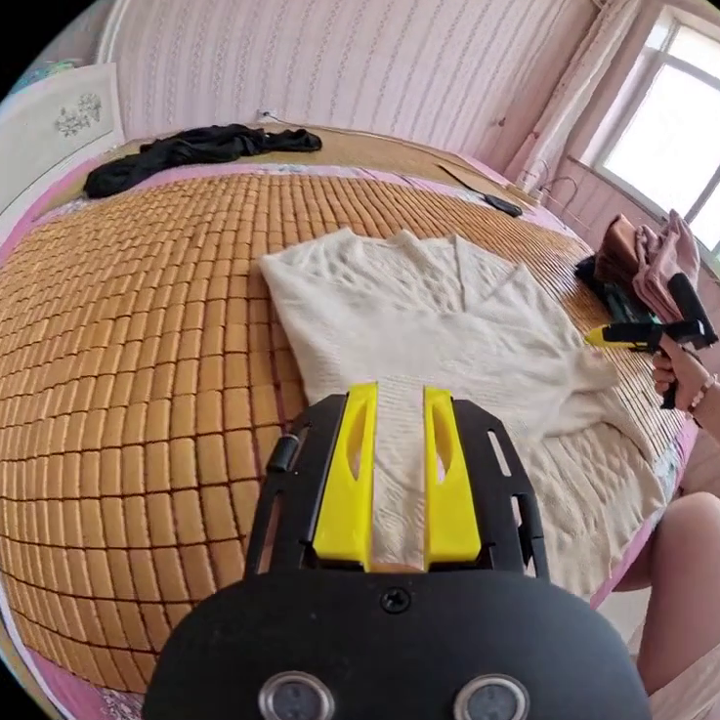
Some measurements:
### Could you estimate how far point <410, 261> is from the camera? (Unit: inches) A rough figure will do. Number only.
18

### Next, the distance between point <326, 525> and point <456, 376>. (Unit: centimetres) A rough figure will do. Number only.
26

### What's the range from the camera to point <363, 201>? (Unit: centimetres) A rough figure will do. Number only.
60

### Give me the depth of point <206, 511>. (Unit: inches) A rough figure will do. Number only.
7

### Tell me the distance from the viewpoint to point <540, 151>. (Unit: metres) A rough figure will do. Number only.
1.42

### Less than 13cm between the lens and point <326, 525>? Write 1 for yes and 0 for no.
1

